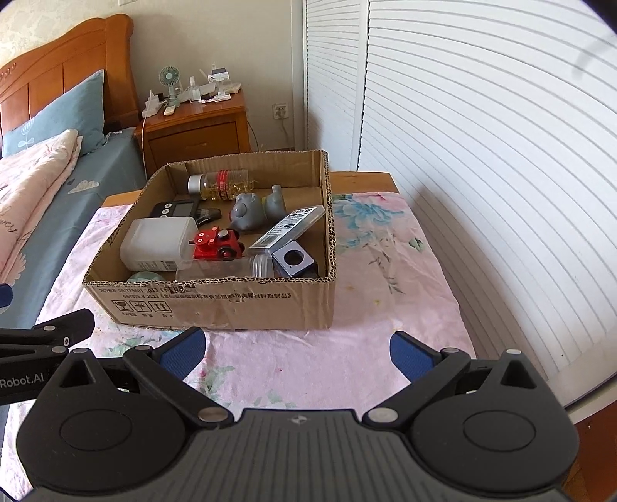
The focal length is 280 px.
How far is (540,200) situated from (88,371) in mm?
431

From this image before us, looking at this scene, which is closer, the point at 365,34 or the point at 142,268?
the point at 142,268

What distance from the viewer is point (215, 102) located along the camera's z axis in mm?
1066

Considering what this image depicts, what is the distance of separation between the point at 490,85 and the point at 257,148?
56.51 inches

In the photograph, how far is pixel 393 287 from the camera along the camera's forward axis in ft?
1.015

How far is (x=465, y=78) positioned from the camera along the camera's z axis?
0.318 m

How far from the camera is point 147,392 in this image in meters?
0.068

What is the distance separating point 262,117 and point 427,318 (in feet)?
4.852

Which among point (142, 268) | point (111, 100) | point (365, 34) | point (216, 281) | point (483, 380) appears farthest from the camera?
point (111, 100)

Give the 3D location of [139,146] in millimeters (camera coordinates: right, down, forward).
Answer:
(-669, -499, 1001)

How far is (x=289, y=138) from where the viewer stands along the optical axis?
155.3 cm

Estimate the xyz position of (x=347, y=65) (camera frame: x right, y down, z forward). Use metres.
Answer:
(0.157, -0.635, 0.747)

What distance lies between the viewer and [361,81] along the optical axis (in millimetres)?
654

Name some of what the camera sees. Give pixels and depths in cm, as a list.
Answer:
- blue-grey cube [295,262]: 26.5 cm
- red toy car [218,243]: 27.6 cm
- capsule bottle [220,184]: 38.3 cm
- cardboard box [216,305]: 24.5 cm
- white plastic jug [158,243]: 29.3 cm
- labelled case [287,231]: 29.9 cm

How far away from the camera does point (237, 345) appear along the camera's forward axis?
0.273 m

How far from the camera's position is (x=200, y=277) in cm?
25.3

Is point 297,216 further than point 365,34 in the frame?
No

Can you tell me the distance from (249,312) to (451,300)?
221mm
